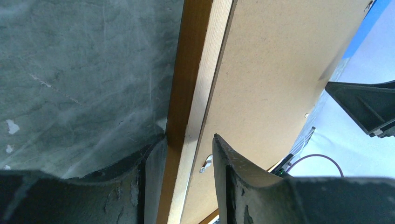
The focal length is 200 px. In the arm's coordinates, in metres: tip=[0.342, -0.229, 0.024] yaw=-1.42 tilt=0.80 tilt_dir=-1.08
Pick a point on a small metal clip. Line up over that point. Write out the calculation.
Small metal clip: pixel (207, 163)
Going straight down, the gripper lands at: (188, 136)
Offset right in the image ≈ 0.027 m
Offset up in the image ≈ -0.056 m
Image right, in the arm's axes = (cos(yaw), sin(yaw)) = (cos(-1.42), sin(-1.42)) = (0.150, -0.989)
Image up, in the arm's axes = (-sin(yaw), cos(yaw)) = (0.989, 0.150)
Move = offset right · image right + offset up · image up = 0.027 · (0.150, -0.989) + (-0.056) · (0.989, 0.150) = (-0.051, -0.035) m
Goal = tip + move = (0.342, -0.229) + (-0.051, -0.035) = (0.291, -0.264) m
Distance to move = √((-0.051)² + (-0.035)²) = 0.062 m
Lined up to begin with (within 0.02 m)? 0.062 ≥ 0.02, so no
